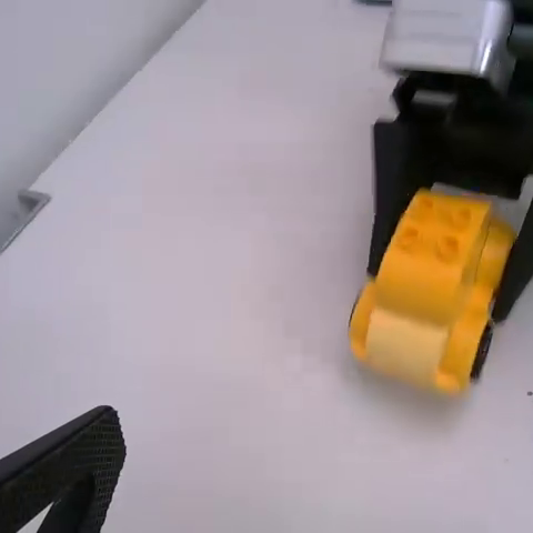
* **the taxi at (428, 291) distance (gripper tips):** 8.8 cm
